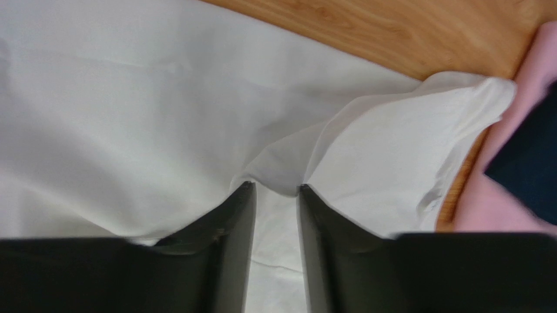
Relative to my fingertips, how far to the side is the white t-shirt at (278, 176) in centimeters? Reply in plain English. The lateral move that lines the hand up with the white t-shirt at (278, 176) is 0.3 centimeters to the right.
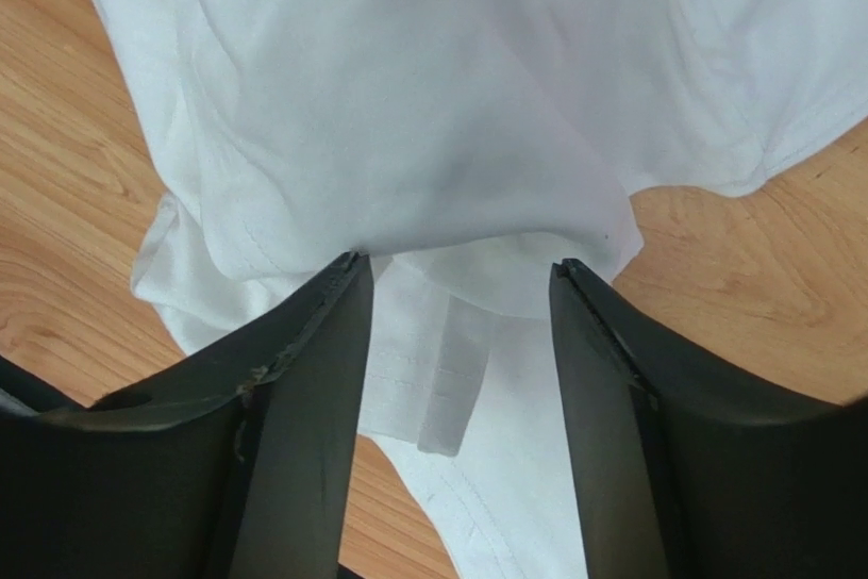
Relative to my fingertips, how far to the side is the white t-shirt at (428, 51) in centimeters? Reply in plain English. The lateral move that lines the hand up with the white t-shirt at (428, 51) is 0.6 centimeters to the left.
